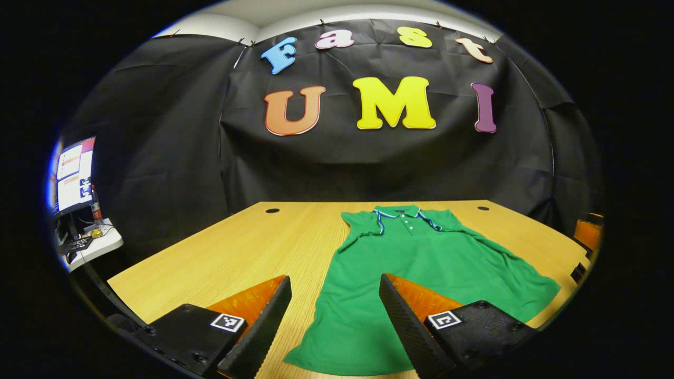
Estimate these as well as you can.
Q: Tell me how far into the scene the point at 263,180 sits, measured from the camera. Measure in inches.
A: Approximately 29.9 in
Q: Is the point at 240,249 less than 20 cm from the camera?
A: No
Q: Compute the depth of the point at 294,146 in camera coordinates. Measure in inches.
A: Approximately 26.7 in
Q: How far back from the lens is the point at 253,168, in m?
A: Approximately 0.754 m
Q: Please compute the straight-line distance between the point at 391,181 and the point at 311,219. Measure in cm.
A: Approximately 37.4 cm
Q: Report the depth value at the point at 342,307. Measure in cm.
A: Approximately 18.1 cm
